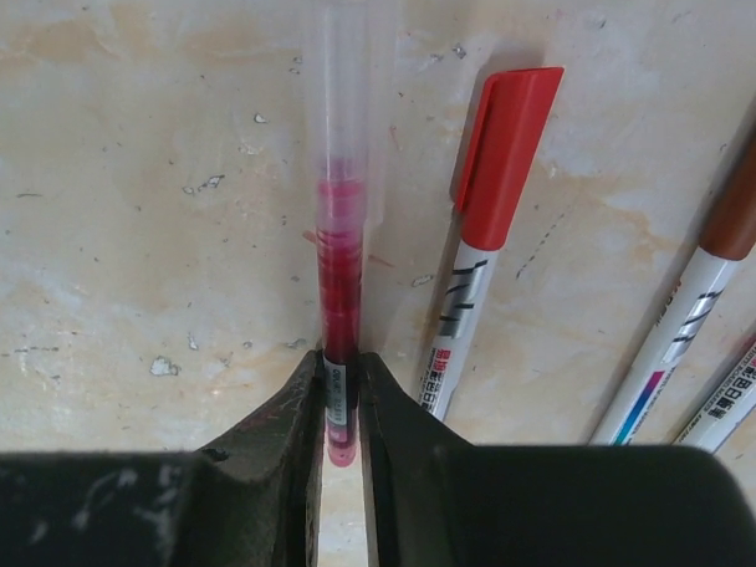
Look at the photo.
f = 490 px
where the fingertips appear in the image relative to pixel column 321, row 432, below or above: above
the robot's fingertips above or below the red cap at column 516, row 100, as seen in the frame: below
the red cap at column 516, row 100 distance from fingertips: 8.5 centimetres
